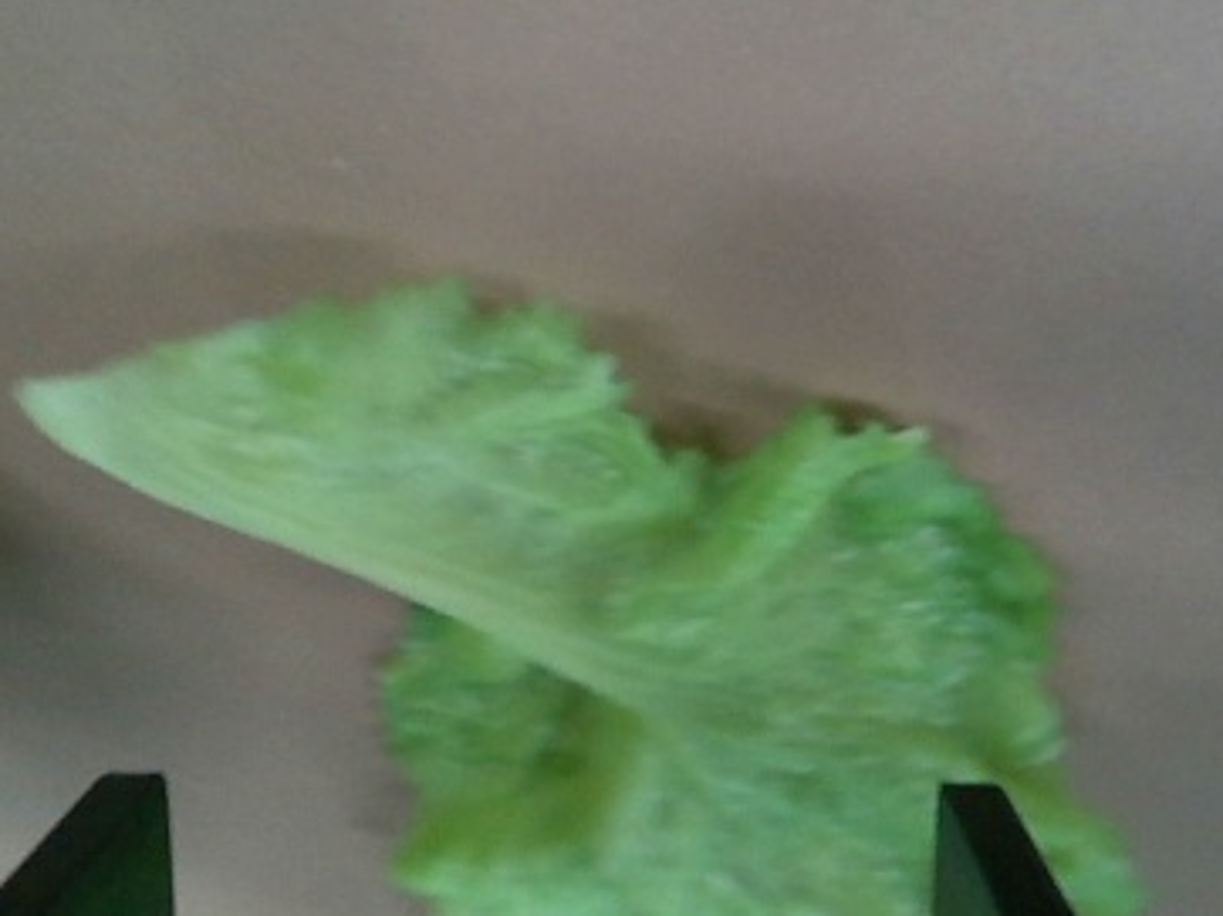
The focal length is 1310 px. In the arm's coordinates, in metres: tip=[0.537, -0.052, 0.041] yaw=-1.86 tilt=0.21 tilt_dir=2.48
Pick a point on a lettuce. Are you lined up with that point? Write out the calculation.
Lettuce: at (684, 694)
Going straight down, the gripper lands at: (589, 684)
Offset right in the image ≈ 0.013 m
Offset up in the image ≈ 0.004 m
Image right, in the arm's axes = (cos(yaw), sin(yaw)) = (cos(-1.86), sin(-1.86)) = (-0.285, -0.958)
Image up, in the arm's axes = (-sin(yaw), cos(yaw)) = (0.958, -0.285)
Move = offset right × image right + offset up × image up = 0.013 × (-0.285, -0.958) + 0.004 × (0.958, -0.285) = (0.000, -0.014) m
Goal = tip + move = (0.537, -0.052) + (0.000, -0.014) = (0.537, -0.066) m
Distance to move = √(0.000² + (-0.014)²) = 0.014 m
Lined up (within 0.02 m)? 0.014 < 0.02, so yes
